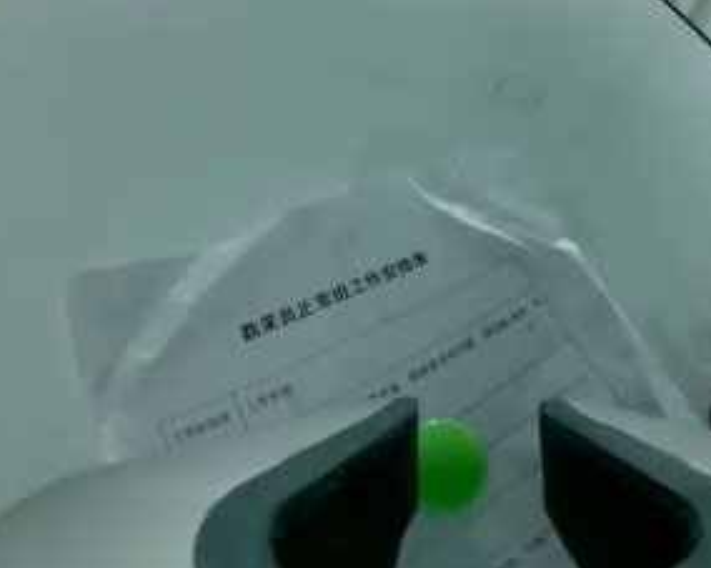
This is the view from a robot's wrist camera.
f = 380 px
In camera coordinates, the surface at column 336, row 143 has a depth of one hundred eighty-four millimetres.
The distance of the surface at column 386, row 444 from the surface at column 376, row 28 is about two hundred fifty-one millimetres.
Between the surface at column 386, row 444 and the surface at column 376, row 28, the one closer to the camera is the surface at column 386, row 444.
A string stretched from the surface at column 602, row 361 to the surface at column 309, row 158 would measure one hundred sixty-five millimetres.
